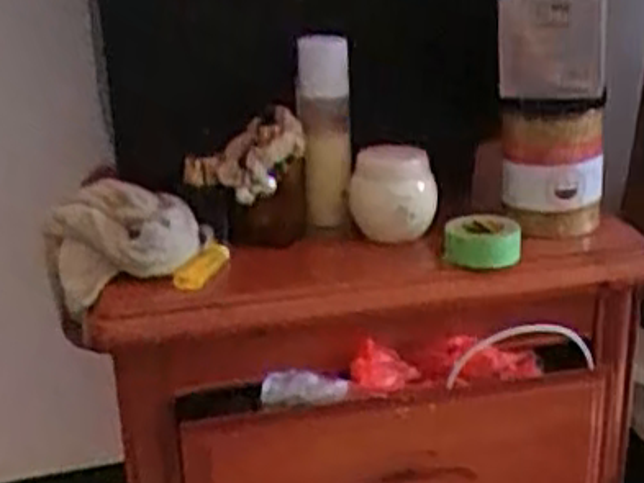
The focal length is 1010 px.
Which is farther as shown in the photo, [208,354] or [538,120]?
[538,120]

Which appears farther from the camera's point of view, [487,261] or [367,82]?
[367,82]

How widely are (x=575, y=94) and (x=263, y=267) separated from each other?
0.297 m

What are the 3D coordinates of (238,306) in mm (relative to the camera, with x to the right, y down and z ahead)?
(-61, 48, 736)

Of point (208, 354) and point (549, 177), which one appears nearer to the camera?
point (208, 354)

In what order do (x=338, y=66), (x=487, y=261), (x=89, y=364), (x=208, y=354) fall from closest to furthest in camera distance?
1. (x=208, y=354)
2. (x=487, y=261)
3. (x=338, y=66)
4. (x=89, y=364)

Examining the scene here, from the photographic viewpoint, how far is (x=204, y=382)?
2.479ft

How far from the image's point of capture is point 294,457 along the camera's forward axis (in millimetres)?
787

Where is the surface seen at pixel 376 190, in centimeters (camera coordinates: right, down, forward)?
(4.4, -4.2, 82.4)

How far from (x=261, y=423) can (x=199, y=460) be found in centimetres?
5.5

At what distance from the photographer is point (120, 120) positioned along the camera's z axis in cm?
97.7

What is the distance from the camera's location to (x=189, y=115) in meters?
0.919

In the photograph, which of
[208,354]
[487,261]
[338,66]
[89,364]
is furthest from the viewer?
[89,364]

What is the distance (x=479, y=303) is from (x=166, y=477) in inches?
10.79

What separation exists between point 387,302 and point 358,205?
0.132 meters

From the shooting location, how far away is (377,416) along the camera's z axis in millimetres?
770

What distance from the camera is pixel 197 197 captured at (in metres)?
0.846

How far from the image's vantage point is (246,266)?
83.5 centimetres

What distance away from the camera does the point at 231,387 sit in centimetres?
77.2

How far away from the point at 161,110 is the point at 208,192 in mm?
138

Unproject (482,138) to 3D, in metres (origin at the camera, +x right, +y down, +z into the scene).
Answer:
(0.136, -0.087, 0.848)

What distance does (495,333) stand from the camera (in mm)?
786

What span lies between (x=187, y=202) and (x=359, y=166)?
5.78 inches
